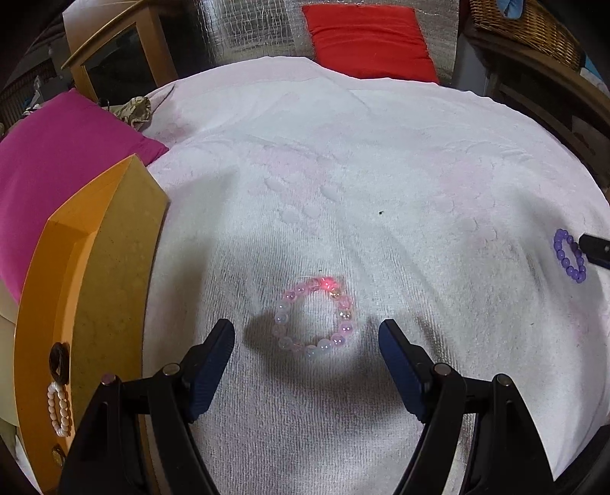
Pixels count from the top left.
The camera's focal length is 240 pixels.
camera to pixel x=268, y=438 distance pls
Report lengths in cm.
It's about 9.6 cm away.
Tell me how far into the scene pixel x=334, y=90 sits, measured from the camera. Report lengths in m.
Somewhere near 0.318 m.
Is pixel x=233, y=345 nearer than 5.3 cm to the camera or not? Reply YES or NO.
NO
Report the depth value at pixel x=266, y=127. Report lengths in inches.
11.1 in.
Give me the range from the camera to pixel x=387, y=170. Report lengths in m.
It's about 0.192 m away.
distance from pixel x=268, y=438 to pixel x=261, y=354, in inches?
I'd say 1.9 in.
